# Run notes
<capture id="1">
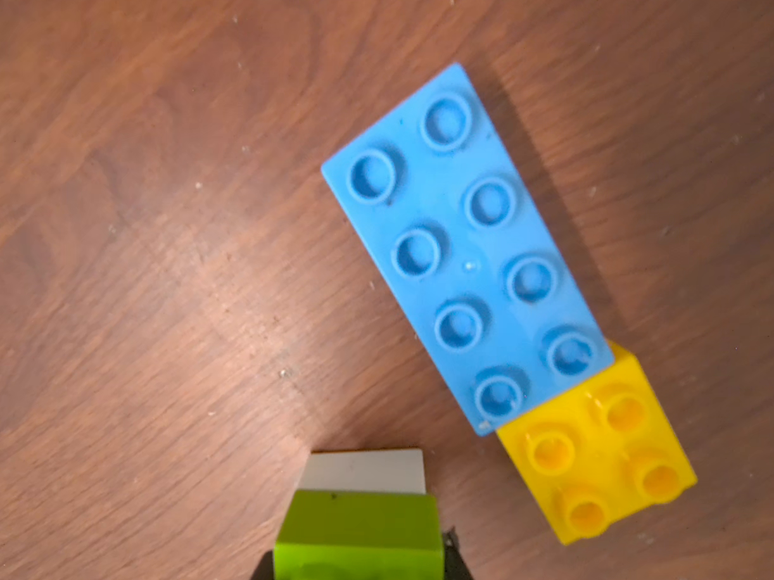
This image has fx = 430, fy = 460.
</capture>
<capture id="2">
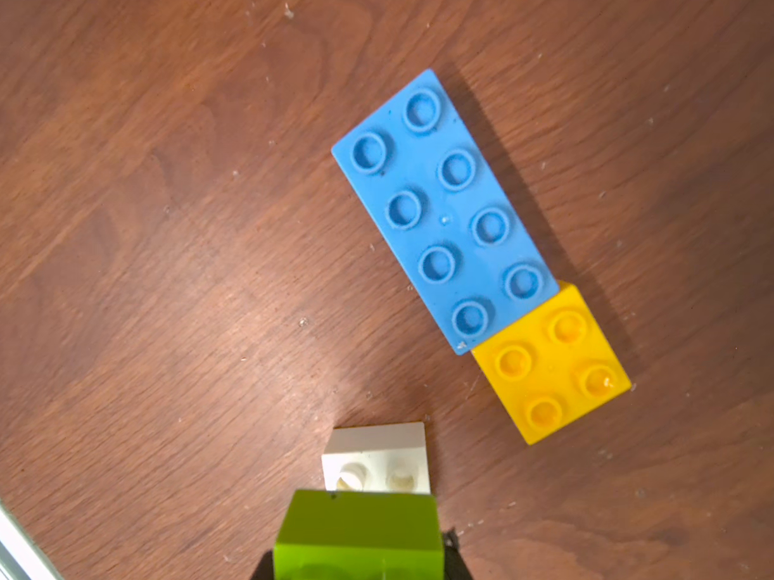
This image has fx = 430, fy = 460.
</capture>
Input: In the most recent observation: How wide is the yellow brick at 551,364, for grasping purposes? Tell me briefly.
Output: About 31 mm.
